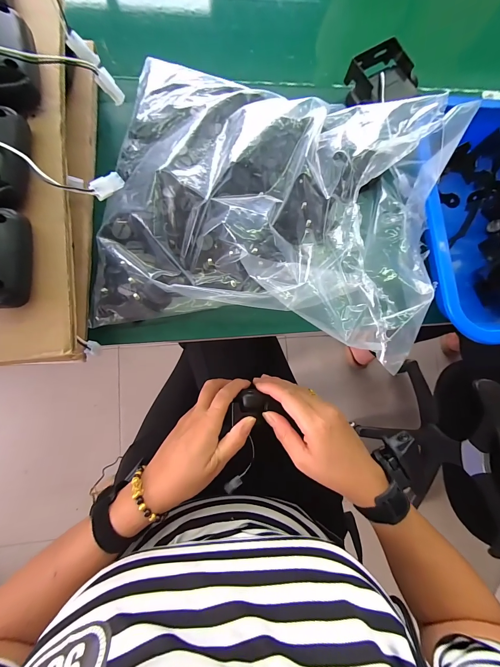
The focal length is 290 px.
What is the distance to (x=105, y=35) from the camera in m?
0.321

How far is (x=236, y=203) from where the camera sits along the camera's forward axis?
0.838 ft

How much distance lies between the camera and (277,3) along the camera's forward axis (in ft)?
1.170

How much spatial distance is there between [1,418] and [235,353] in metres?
1.345

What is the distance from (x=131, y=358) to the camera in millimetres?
1036

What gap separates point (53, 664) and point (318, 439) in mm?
238

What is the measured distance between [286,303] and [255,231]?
0.069 m

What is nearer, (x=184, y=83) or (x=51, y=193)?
(x=51, y=193)

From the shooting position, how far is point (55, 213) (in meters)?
0.226

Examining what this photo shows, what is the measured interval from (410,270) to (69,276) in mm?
316

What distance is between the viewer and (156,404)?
50.4 cm

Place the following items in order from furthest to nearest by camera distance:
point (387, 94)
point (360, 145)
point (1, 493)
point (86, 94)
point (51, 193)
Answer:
point (1, 493)
point (387, 94)
point (86, 94)
point (360, 145)
point (51, 193)

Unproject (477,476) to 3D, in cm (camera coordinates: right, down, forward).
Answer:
(42.8, 26.9, 53.7)

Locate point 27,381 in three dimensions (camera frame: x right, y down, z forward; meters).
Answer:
(-0.995, 0.216, 1.273)

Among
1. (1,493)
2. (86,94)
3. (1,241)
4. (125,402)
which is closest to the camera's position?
(1,241)

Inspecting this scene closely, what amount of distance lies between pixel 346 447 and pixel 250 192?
27.4 cm

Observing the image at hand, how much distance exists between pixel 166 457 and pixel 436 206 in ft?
1.229

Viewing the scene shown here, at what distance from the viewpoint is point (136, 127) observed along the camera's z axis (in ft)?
0.943

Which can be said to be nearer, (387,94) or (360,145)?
(360,145)

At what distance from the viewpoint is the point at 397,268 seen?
0.292 m

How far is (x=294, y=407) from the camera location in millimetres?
298

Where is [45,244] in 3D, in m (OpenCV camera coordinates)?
(-0.161, -0.070, 0.226)

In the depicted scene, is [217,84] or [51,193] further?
[217,84]
